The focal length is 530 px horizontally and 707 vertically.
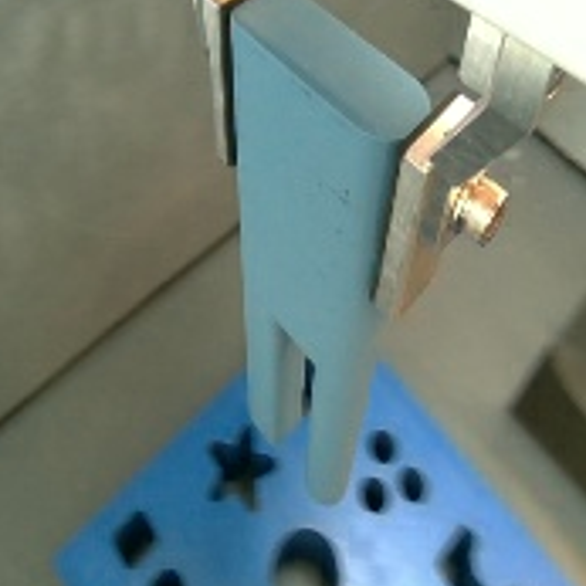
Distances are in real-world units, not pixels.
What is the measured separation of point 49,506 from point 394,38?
18.47 inches

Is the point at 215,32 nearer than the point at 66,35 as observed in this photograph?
Yes

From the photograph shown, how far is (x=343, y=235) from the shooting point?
134 millimetres

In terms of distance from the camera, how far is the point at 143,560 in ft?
1.02

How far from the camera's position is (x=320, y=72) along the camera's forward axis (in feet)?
0.40

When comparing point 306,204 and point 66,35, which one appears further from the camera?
point 66,35

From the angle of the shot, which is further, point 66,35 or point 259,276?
point 66,35

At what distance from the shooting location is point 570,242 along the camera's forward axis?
511 millimetres

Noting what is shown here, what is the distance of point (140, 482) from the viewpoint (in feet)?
1.08

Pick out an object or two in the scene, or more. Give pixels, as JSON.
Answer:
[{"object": "darker blue board", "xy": [154, 540]}]

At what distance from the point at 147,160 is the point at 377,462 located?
25.2 cm

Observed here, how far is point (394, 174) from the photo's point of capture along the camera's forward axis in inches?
4.67

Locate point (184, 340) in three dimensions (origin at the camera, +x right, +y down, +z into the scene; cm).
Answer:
(-8.9, 3.0, 43.6)

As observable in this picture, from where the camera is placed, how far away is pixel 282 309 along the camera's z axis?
179 mm

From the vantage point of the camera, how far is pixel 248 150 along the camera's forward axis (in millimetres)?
151

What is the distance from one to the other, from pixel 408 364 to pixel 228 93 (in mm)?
324

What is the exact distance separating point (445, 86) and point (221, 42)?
1.730ft

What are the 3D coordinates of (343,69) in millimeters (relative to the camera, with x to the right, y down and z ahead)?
(12, -38, 123)
